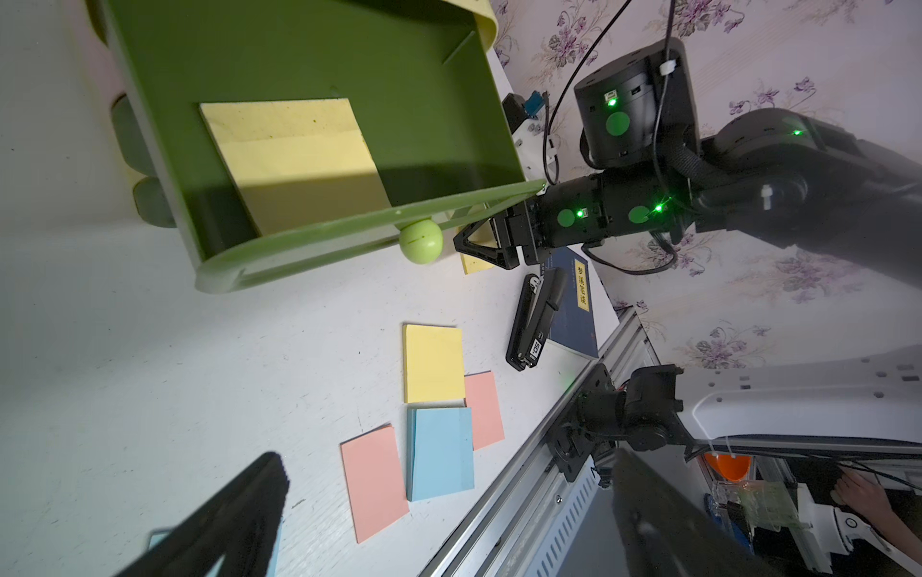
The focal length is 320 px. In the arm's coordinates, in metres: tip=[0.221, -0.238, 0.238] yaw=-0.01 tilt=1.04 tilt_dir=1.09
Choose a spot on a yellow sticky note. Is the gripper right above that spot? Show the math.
Yellow sticky note: at (433, 363)
Going straight down, the gripper lands at: (284, 446)
Gap right in the image ≈ 0.140 m
Gap up in the image ≈ 0.078 m
Image right, in the arm's axes = (cos(yaw), sin(yaw)) = (cos(-0.01), sin(-0.01)) = (1.000, -0.010)
Image up, in the arm's axes = (-sin(yaw), cos(yaw)) = (0.010, 1.000)
Move = gap right · image right + gap up · image up = 0.140 · (1.000, -0.010) + 0.078 · (0.010, 1.000) = (0.141, 0.077) m
New position = tip + move = (0.221, -0.238) + (0.141, 0.077) = (0.362, -0.161) m
Length of the move = √(0.141² + 0.077²) = 0.161 m
Lined up (within 0.02 m)? 0.161 ≥ 0.02, so no
